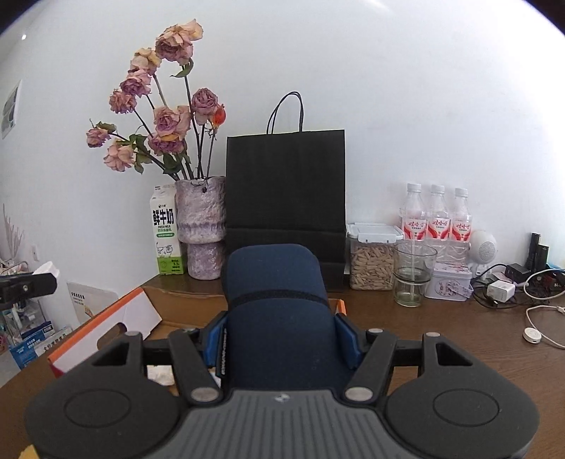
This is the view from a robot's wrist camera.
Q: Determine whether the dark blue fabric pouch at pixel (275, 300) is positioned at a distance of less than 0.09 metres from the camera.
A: No
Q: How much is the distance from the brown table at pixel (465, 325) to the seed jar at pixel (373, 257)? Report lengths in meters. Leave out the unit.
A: 0.228
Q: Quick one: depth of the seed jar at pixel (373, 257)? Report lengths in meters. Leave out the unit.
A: 0.505
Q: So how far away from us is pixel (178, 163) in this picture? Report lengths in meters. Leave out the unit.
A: 0.534
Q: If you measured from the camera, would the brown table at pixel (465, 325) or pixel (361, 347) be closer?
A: pixel (361, 347)
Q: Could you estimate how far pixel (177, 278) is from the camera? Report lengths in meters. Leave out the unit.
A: 0.628
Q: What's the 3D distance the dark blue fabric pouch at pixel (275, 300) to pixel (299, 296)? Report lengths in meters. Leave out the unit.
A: 0.012
